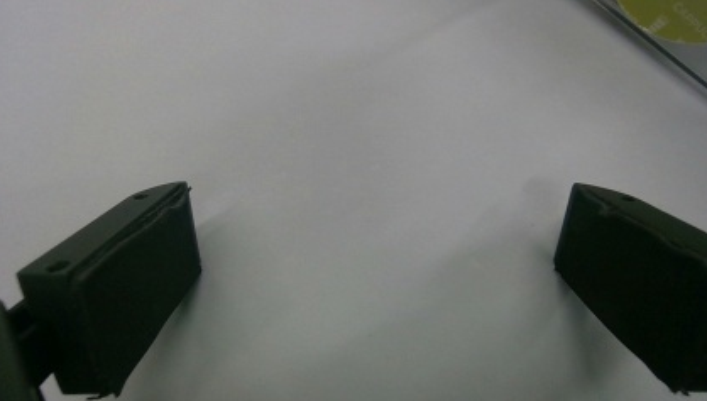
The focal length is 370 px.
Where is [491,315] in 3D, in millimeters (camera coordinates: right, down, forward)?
(34, 28, 90)

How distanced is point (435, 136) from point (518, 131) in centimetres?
2.6

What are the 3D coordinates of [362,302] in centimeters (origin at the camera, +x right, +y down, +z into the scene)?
(0.2, 2.5, 9.1)

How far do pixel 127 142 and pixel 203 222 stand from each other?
0.121 ft

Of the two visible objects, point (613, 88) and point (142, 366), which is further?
point (613, 88)

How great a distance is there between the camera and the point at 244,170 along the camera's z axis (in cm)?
10.5

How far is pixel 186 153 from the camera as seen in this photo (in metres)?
0.107

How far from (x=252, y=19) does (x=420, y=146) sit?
7.6cm

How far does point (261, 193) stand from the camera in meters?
0.103

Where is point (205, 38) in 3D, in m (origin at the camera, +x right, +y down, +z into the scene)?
(-0.051, -0.056, 0.125)

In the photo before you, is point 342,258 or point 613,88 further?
point 613,88

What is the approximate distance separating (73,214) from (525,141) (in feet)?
0.430

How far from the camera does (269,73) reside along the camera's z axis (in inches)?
4.70

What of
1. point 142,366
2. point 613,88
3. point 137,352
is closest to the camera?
point 137,352

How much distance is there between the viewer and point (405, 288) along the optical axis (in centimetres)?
9.3

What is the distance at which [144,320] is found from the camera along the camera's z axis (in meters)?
0.066

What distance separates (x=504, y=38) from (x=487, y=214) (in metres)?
0.067

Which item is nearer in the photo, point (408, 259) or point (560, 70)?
point (408, 259)

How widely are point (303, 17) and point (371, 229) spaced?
0.082 meters

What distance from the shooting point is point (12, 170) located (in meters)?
0.105

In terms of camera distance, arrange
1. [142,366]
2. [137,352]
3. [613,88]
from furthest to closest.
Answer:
[613,88] → [142,366] → [137,352]

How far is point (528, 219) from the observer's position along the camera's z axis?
10.0 centimetres

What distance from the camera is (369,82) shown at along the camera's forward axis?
4.65 inches
